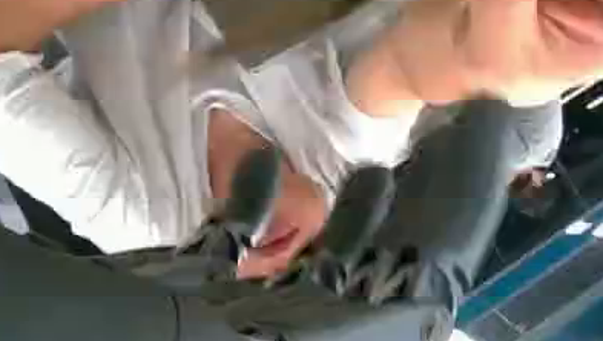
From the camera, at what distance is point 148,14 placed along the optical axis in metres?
0.734

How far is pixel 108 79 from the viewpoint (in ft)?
2.364

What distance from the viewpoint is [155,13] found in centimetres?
73.6

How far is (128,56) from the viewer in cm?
71.7

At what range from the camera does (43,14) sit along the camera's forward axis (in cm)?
66.7

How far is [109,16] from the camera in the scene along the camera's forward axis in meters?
0.727

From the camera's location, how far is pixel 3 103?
658mm
